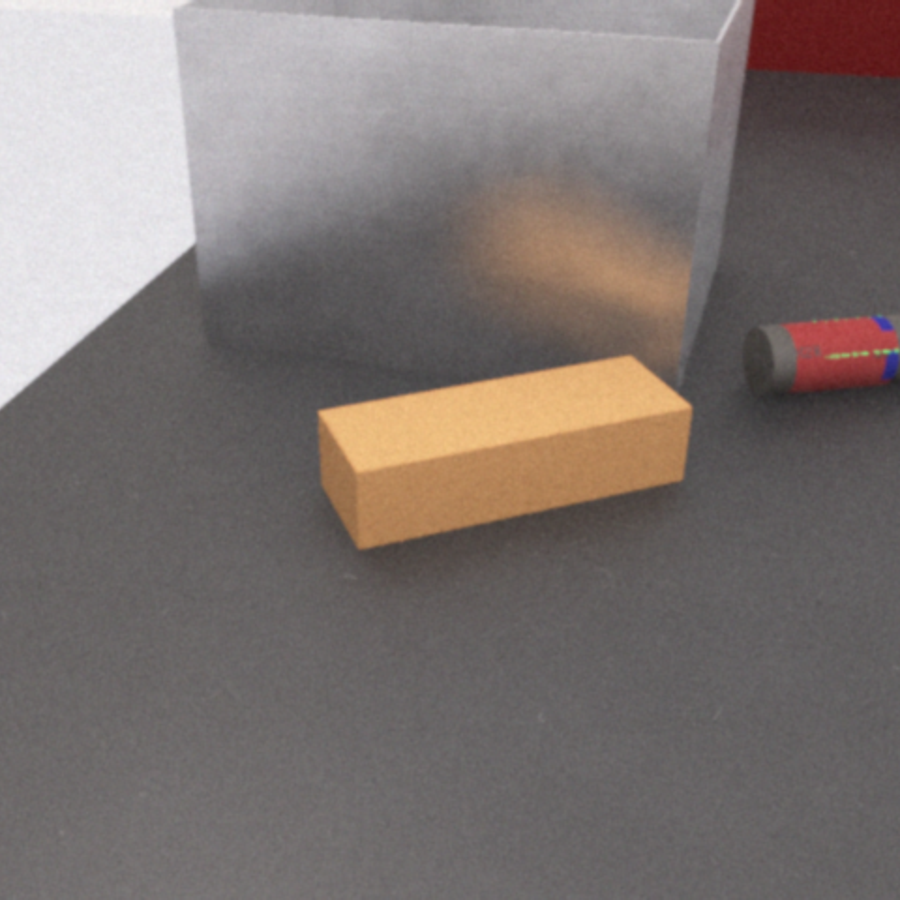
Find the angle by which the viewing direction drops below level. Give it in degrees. 31°.
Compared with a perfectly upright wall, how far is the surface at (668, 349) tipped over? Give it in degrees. 0°.
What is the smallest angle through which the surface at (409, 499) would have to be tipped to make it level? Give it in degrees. 90°.
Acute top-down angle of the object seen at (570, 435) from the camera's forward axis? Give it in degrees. 68°.
